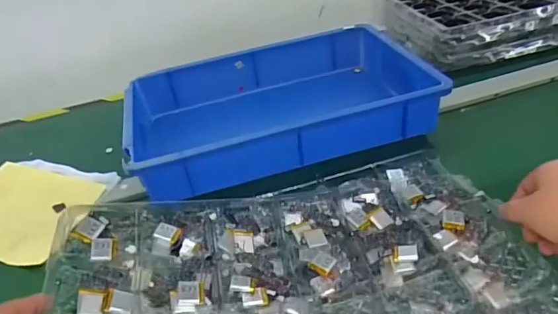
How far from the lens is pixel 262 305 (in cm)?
40.5

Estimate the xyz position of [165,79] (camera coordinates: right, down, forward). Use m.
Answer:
(-0.192, -0.130, 0.781)

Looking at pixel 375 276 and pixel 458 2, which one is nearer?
pixel 375 276

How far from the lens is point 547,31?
799 mm

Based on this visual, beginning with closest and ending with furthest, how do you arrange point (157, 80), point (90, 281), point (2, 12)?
point (90, 281) < point (157, 80) < point (2, 12)

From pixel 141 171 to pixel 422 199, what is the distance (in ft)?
1.07

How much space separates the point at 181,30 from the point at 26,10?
0.54 metres

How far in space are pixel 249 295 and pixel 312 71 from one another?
0.52 metres

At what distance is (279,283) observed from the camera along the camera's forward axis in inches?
16.98

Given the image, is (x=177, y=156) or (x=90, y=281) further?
(x=177, y=156)

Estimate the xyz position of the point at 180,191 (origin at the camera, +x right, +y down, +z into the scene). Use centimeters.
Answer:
(-12.4, 4.4, 58.2)

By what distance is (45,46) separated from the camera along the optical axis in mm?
1398

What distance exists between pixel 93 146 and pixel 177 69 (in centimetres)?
21.4

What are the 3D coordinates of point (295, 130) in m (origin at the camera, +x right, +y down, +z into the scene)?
(0.021, -0.034, 0.585)

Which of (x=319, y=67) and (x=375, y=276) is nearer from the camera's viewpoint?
(x=375, y=276)

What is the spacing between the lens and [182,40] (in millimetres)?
1717

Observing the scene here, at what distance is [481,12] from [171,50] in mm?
1185

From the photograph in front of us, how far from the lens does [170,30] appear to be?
167.7 centimetres

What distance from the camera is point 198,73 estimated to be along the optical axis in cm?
79.1

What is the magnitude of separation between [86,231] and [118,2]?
1.28 metres

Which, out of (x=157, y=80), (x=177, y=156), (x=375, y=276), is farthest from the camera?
(x=157, y=80)

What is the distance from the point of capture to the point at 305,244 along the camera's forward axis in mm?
463

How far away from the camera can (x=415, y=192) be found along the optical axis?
0.51 meters
